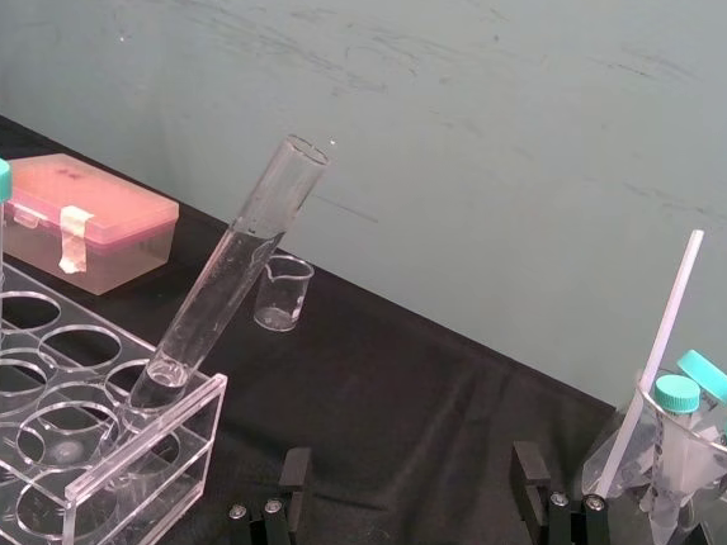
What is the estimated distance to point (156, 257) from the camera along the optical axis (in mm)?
418

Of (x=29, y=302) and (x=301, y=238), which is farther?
(x=301, y=238)

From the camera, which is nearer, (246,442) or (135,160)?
(246,442)

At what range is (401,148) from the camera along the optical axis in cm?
72.9

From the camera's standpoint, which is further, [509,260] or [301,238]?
[301,238]

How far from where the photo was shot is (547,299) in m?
0.713

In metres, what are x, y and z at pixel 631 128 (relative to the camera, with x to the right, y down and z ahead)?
(0.335, -0.180, 0.612)

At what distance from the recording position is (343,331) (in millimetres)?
425

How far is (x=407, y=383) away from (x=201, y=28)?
0.681 meters

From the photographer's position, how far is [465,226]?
0.727m

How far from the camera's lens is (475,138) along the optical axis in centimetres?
68.6

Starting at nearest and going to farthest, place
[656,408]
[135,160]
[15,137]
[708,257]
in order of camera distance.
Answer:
[656,408]
[15,137]
[708,257]
[135,160]

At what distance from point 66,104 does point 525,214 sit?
84.5 cm

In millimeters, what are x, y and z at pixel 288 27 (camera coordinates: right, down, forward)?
(-108, -357, 737)

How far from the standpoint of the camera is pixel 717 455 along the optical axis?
0.827ft

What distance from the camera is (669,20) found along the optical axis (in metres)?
0.567

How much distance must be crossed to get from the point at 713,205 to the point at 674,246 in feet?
0.214

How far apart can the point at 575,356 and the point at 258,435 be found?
0.568 metres

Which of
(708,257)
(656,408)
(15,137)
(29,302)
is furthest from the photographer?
(708,257)

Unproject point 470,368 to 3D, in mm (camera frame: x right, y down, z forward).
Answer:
(93, 84, 431)

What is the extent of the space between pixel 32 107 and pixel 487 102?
33.77 inches

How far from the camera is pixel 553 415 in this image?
0.404 meters

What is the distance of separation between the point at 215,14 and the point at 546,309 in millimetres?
668
